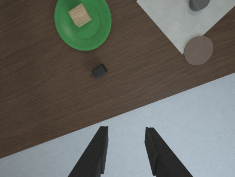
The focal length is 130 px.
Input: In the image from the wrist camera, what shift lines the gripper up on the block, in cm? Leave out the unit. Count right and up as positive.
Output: [-12, 17]
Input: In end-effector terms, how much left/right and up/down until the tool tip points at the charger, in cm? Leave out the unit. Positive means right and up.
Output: [-7, 1]
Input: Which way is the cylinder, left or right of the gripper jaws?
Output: right
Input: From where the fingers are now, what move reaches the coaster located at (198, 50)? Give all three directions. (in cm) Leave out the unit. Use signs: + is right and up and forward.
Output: [24, 7, 32]
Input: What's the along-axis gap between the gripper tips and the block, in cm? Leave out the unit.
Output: 28
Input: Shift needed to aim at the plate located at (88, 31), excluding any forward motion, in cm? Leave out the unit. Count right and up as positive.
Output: [-11, 13]
